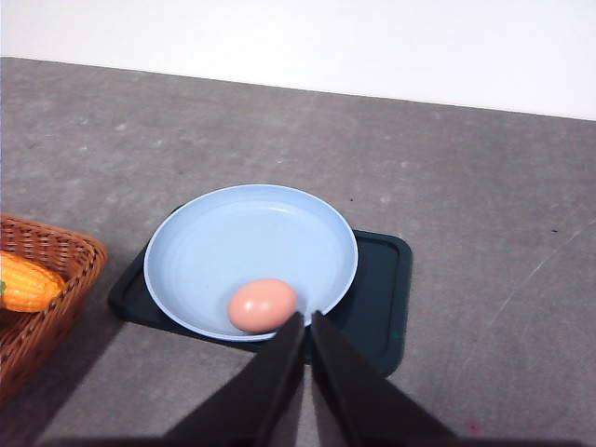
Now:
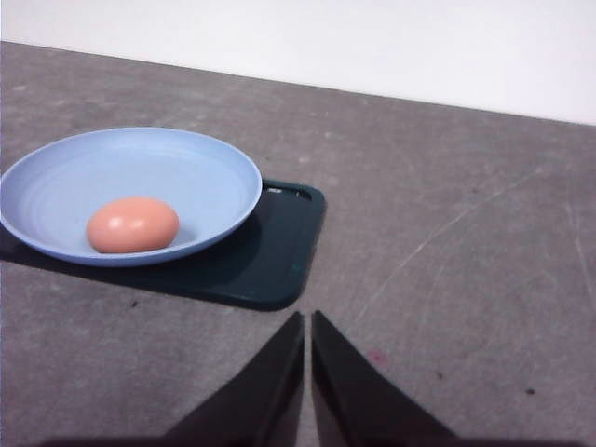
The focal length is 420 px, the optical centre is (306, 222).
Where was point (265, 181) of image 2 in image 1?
[355, 232]
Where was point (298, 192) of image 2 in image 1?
[386, 244]
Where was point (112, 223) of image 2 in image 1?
[246, 306]
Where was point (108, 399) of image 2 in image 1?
out of view
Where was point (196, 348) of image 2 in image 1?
hidden
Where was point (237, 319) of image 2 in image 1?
hidden
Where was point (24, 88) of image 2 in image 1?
[124, 126]
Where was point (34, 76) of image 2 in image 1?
[129, 110]
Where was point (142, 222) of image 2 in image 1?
[268, 304]
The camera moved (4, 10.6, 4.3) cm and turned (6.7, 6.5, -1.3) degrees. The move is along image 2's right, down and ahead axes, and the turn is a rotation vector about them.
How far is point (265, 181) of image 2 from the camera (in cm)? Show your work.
Same point in image 1: (355, 232)
Lens distortion: small
With the camera's turn undone = (355, 232) rotated by (-6.7, -6.5, 1.3) degrees = (307, 282)
Shift in y = 282 − 181 = 101 px
Pixels from centre = 282 − 222 = 60 px
Depth = (focal length × move down − pixels from centre × move ahead) ÷ shift = (420 × 10.6 − 60 × 4.3) ÷ 101 = (4452 − 258) ÷ 101 = 4194 ÷ 101 = 41.5 cm
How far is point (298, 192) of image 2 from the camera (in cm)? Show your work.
Same point in image 1: (386, 244)
Lens distortion: small
With the camera's turn undone = (386, 244) rotated by (-6.7, -6.5, 1.3) degrees = (337, 294)
Shift in y = 294 − 192 = 102 px
Pixels from centre = 294 − 222 = 72 px
Depth = (focal length × move down − pixels from centre × move ahead) ÷ shift = (420 × 10.6 − 72 × 4.3) ÷ 102 = (4452 − 309.6) ÷ 102 = 4142.4 ÷ 102 = 40.6 cm
